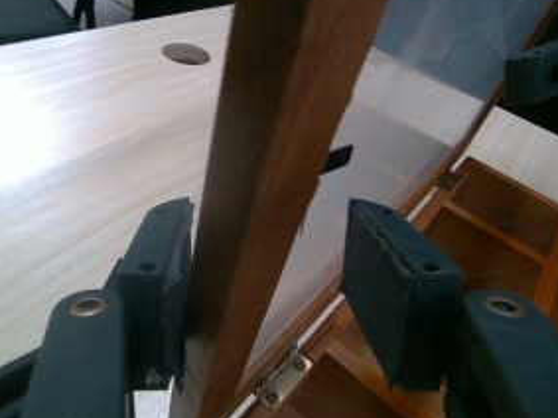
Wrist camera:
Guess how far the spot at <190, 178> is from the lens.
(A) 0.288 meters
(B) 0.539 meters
A

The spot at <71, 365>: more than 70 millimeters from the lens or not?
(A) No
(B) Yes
A

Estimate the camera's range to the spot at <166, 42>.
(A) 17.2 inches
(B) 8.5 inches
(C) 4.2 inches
A

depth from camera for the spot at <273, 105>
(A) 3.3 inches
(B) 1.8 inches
B

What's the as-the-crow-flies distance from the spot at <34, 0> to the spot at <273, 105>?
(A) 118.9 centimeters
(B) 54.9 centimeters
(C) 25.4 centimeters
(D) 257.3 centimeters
A

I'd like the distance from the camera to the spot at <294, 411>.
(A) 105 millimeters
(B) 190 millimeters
B

